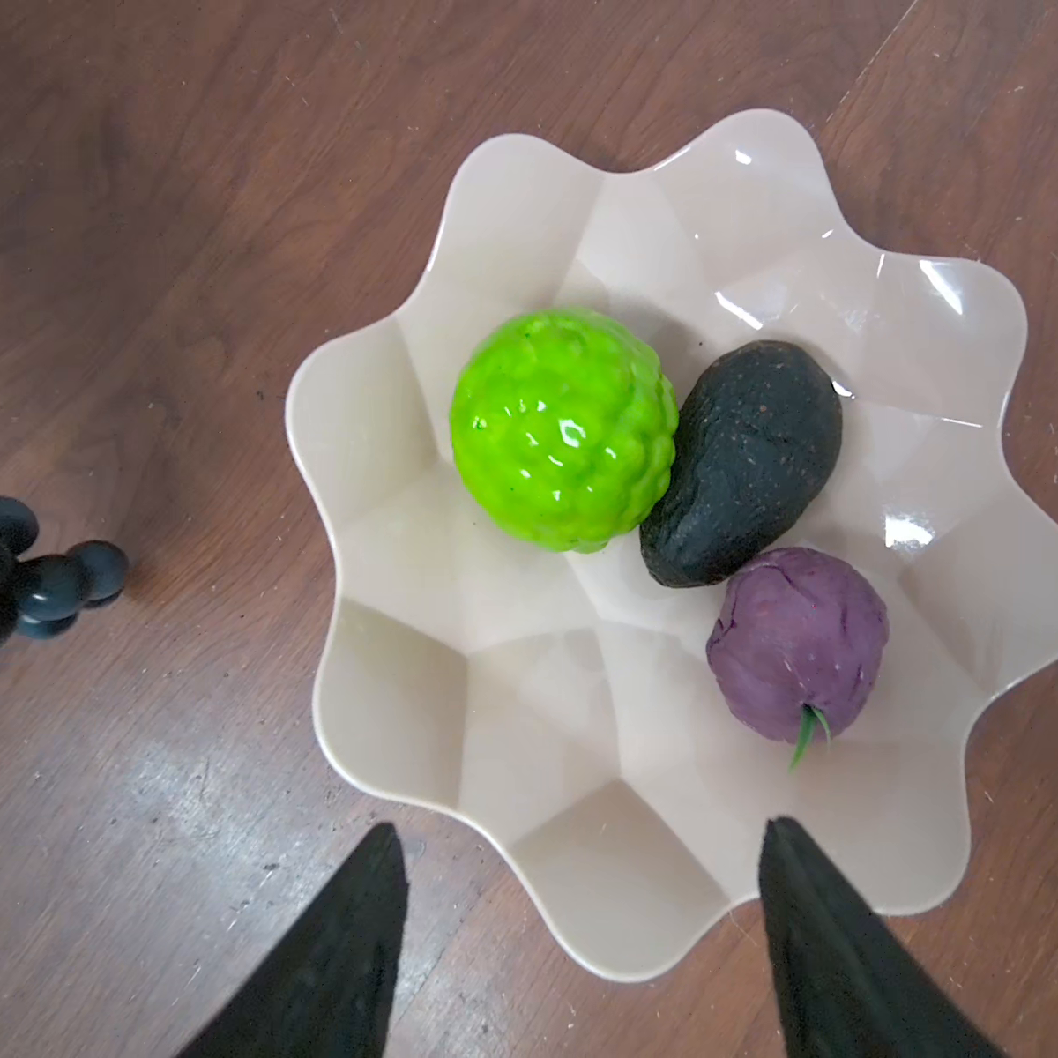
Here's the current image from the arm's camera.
Q1. If the lime-green ball is handed over to where the purple fruit at column 799, row 646 sits, which way does it travel in the image, left or right?
A1. Right

Q2. Scanning the image right to left, which of the purple fruit at column 799, row 646 or the lime-green ball would the arm reach last?
A2. The lime-green ball

Q3. Suppose the black avocado gets flicked horizontally so it leaves the picture as soon as possible. Does it go right or left?
A3. Right

